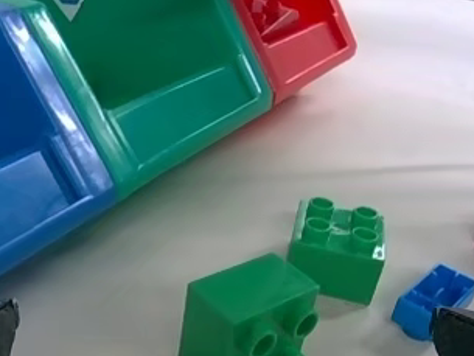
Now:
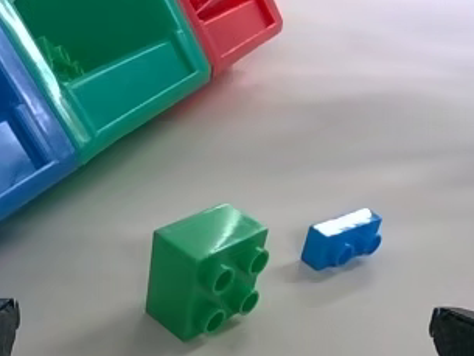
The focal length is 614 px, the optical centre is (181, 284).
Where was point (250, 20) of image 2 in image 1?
[321, 44]
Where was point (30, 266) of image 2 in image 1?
[58, 307]
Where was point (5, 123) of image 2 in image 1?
[38, 154]
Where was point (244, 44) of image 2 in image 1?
[312, 69]
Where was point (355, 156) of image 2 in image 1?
[427, 195]
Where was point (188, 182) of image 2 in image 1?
[240, 219]
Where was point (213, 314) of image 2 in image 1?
out of view
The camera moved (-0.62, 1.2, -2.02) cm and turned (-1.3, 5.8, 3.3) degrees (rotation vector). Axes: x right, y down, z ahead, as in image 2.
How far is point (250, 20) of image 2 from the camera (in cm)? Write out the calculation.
Same point in image 1: (321, 44)
Lens distortion: small
Without the rotation = (321, 44) rotated by (1.3, -5.8, -3.3) degrees = (244, 26)
Parallax in x = 244 - 250 = -6 px, too small to triangulate
Depth: about 36.3 cm
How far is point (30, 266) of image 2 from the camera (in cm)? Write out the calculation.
Same point in image 1: (58, 307)
Lens distortion: small
Without the rotation = (58, 307) rotated by (1.3, -5.8, -3.3) degrees = (-7, 303)
Parallax in x = -7 - 30 = -37 px
Pixels from centre = -7 - 181 = -188 px
Depth = (focal length * move right - pixels from centre * move ahead) / parallax = (614 * (-0.62) - (-188) * (-2.02)) / (-37) = (-380.68 - 379.76) / (-37) = -760.44 / (-37) = 20.6 cm
